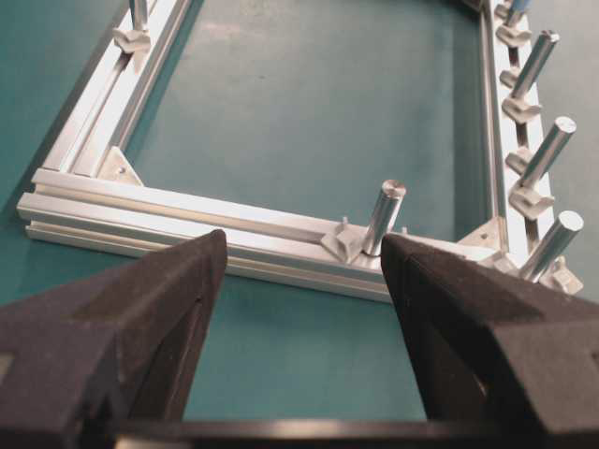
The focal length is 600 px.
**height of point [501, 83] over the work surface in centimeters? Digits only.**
3.3

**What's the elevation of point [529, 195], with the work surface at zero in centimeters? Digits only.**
4.0

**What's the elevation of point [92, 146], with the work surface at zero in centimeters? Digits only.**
2.9

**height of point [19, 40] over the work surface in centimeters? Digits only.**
0.0

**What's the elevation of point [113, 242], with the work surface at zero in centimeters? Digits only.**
1.6

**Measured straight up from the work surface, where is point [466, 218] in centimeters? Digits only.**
0.0

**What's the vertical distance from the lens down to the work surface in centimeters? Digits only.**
31.0

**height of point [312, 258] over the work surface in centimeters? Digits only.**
3.3

